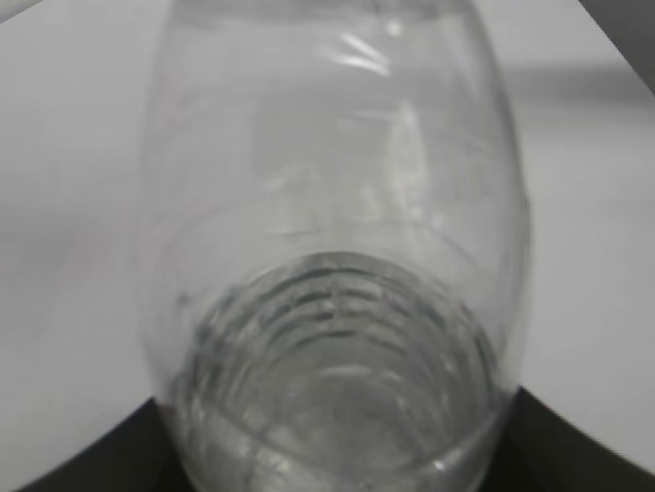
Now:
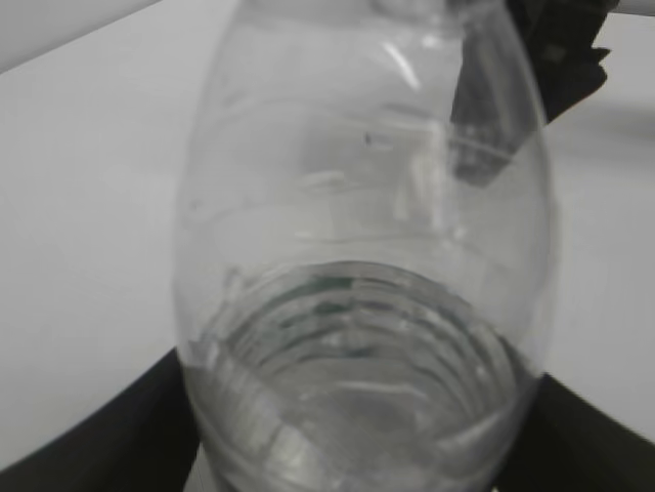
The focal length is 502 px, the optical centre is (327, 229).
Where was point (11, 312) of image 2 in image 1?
out of view
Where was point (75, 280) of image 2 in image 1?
out of view
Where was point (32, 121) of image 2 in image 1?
out of view
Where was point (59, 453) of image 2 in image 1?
on the gripper
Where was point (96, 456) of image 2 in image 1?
on the gripper
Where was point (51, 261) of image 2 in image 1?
out of view
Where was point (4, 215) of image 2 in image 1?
out of view
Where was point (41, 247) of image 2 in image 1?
out of view
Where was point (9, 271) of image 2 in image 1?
out of view
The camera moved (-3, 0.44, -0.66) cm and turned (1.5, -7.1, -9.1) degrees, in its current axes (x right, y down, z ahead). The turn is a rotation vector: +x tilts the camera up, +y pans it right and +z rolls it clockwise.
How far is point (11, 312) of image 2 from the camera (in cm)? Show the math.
Same point in image 1: out of view, so can't triangulate
Estimated depth ≈ 19.0 cm
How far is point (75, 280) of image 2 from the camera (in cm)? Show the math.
Same point in image 1: out of view, so can't triangulate
Estimated depth ≈ 20.3 cm
